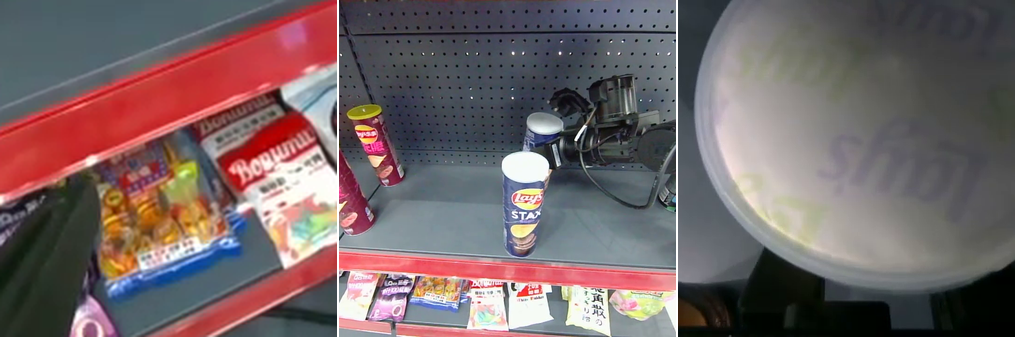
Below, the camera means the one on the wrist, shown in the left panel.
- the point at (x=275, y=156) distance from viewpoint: 73 centimeters
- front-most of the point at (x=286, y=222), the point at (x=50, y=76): The point at (x=50, y=76)
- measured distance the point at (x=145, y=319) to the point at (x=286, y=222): 20 centimeters
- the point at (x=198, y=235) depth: 71 centimeters
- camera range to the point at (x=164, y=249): 71 centimeters
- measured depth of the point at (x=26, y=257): 11 centimeters
